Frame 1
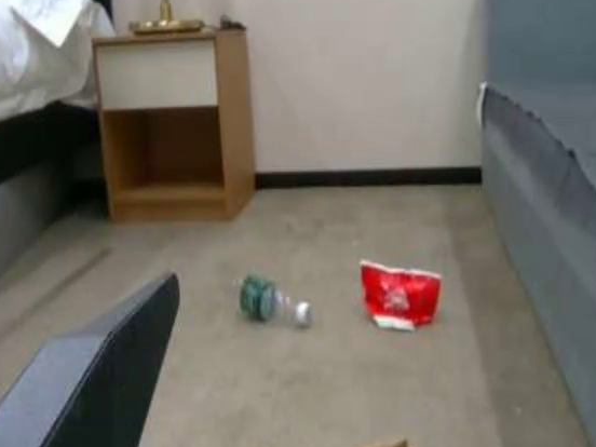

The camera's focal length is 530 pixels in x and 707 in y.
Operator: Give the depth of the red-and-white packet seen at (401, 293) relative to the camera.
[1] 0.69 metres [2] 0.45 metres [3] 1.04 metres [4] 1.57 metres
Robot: 3
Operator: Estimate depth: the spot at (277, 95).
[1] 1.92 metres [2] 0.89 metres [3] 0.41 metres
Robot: 1
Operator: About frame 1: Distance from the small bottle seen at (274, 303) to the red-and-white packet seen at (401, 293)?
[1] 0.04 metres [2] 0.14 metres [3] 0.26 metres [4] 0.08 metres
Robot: 3
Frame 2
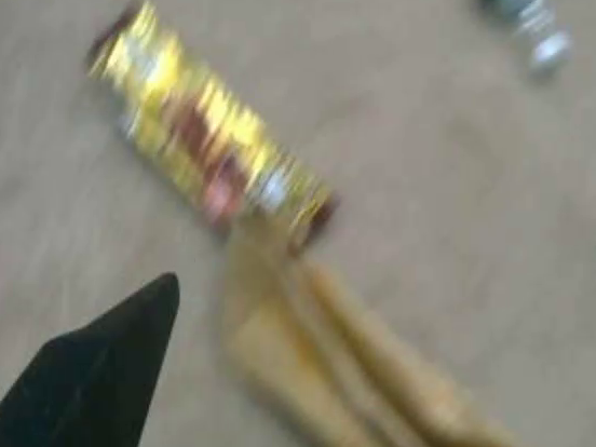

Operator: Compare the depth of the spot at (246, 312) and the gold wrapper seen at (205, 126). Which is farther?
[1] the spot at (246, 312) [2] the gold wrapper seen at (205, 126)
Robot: 2
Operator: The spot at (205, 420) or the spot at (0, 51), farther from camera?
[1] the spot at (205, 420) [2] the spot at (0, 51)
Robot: 2
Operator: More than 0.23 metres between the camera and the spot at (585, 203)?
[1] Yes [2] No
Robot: 1
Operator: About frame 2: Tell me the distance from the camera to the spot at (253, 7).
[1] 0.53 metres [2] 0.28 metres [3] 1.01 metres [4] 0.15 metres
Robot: 1
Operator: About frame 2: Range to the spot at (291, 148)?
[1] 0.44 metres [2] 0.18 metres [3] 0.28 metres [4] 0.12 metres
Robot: 1
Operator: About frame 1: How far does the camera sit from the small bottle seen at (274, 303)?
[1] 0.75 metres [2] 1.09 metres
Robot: 2
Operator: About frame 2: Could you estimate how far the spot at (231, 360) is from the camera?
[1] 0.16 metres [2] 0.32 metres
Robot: 2
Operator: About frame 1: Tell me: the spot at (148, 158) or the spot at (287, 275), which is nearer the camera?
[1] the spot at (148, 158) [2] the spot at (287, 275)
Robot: 2
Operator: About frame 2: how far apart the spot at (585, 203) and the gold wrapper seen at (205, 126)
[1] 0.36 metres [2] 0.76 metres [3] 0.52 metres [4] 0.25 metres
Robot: 1
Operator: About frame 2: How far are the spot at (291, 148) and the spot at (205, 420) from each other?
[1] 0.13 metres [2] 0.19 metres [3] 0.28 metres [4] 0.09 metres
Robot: 2
